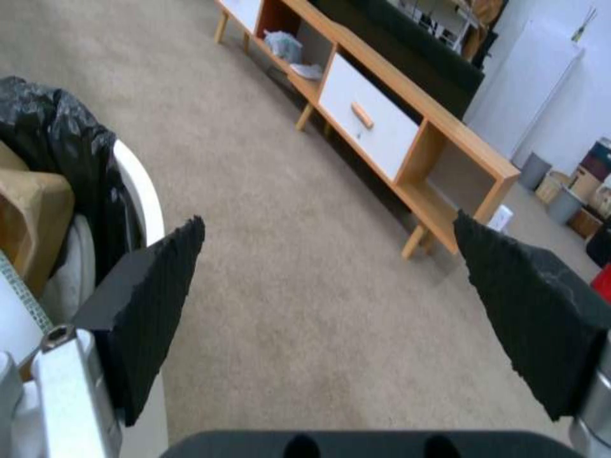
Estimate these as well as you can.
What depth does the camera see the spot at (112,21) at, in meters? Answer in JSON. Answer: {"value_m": 1.41}
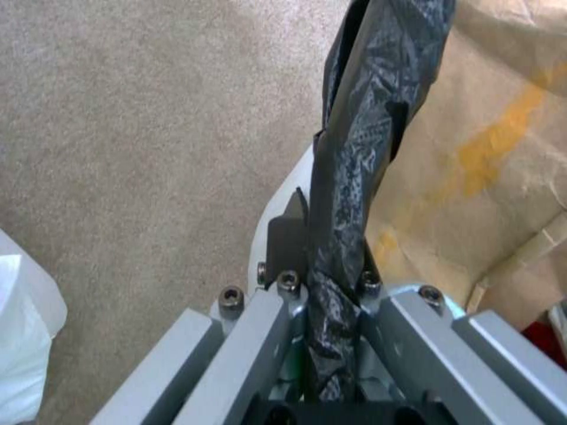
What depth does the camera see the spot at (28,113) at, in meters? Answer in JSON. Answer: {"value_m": 0.34}
